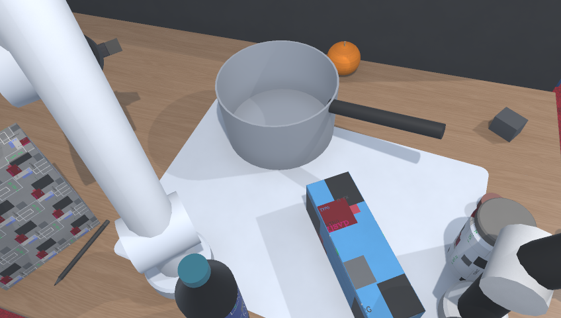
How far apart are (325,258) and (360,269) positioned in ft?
0.309

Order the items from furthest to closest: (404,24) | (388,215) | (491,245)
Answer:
1. (404,24)
2. (388,215)
3. (491,245)

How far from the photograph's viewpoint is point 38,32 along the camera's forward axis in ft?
0.990

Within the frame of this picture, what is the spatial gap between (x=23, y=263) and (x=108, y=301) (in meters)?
0.136

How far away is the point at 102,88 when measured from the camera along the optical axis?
1.174 ft

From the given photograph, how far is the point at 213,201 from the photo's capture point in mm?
668

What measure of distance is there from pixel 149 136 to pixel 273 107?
9.27 inches

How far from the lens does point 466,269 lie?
0.537 metres

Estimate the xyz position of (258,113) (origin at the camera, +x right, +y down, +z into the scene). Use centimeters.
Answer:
(-4.2, -8.5, 77.1)

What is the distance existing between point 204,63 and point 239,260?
0.452 meters

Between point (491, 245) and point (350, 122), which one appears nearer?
point (491, 245)

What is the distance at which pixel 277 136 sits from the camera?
0.622 metres

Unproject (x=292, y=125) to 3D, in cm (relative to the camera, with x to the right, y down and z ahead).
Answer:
(1.7, -4.9, 60.5)

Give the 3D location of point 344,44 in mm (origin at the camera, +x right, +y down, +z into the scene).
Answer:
(122, -218, 783)

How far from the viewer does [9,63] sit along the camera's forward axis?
0.343m

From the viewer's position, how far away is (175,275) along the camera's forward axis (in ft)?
1.817

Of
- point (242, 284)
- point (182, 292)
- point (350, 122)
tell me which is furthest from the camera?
point (350, 122)

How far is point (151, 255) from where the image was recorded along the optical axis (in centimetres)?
47.5

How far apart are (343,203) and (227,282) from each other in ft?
0.686

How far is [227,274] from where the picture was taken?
1.456ft

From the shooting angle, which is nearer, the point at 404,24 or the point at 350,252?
the point at 350,252

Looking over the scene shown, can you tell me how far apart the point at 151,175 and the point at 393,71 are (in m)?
0.567

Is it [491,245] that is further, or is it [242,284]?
[242,284]
